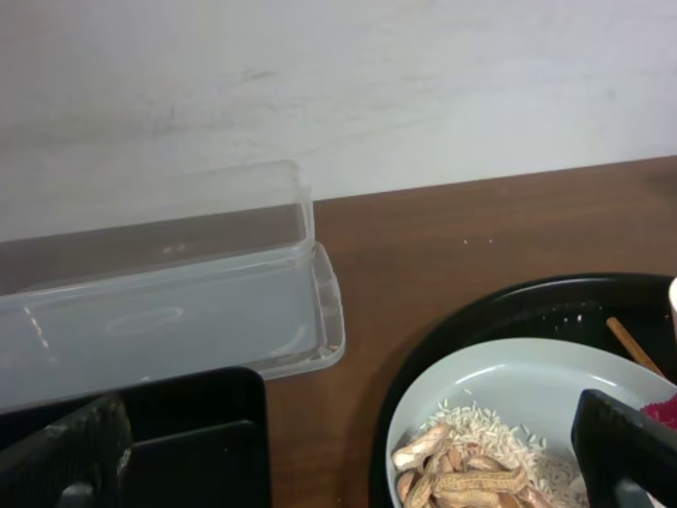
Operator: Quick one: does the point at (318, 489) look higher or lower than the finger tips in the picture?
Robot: lower
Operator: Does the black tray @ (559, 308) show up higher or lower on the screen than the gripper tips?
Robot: higher
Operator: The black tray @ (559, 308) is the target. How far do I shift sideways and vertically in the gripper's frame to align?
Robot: right by 16.8 cm / down by 13.3 cm
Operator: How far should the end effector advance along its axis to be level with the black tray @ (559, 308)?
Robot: 24.8 cm
